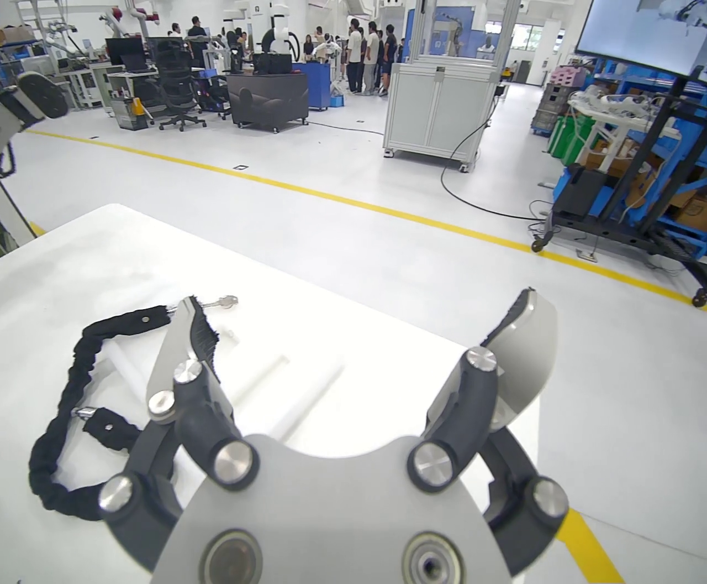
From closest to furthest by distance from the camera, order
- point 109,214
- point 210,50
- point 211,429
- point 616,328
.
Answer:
point 211,429 < point 109,214 < point 616,328 < point 210,50

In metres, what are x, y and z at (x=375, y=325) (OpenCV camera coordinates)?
(0.046, 0.068, 0.415)

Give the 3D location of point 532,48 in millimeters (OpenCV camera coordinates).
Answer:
(3480, -4338, 4435)

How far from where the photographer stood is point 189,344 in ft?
0.314

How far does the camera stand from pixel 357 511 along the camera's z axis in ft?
0.171

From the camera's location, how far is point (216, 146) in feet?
9.771

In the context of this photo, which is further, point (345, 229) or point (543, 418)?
point (345, 229)

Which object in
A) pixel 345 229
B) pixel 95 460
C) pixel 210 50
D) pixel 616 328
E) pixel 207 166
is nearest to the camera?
pixel 95 460

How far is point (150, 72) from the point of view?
10.645ft

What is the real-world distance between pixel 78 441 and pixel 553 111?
5.890m

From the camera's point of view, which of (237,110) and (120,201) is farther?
(237,110)

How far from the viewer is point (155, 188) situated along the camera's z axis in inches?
84.22

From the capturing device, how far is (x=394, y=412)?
0.321 m

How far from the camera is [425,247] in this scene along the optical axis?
1.666m

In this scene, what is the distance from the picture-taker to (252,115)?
3.442 metres

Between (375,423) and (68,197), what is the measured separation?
295.3 centimetres

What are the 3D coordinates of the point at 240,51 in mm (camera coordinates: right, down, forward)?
(-1516, -3327, 3601)

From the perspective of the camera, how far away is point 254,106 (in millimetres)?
3343

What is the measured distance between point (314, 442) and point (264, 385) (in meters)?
0.087

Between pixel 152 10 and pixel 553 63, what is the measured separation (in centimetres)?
740.5

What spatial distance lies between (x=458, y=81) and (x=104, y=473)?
117.92 inches

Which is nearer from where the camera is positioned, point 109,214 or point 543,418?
point 109,214

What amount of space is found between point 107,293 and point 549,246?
7.276 feet
